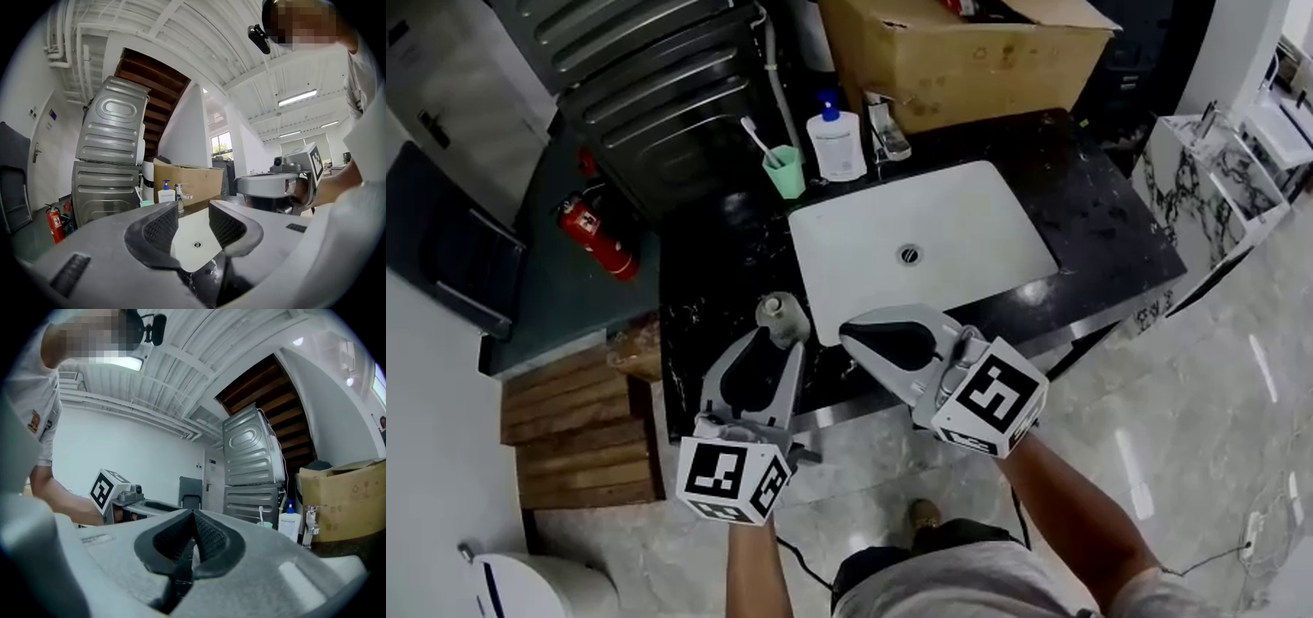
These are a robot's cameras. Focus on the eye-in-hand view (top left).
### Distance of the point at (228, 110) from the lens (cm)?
Approx. 197.7 centimeters

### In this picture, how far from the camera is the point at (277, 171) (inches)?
Approx. 5.7 inches

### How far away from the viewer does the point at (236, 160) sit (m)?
Approx. 1.762 meters

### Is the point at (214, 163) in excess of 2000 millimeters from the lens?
No

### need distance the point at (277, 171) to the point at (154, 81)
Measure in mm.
Approx. 2071 millimeters

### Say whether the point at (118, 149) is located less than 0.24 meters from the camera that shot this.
No

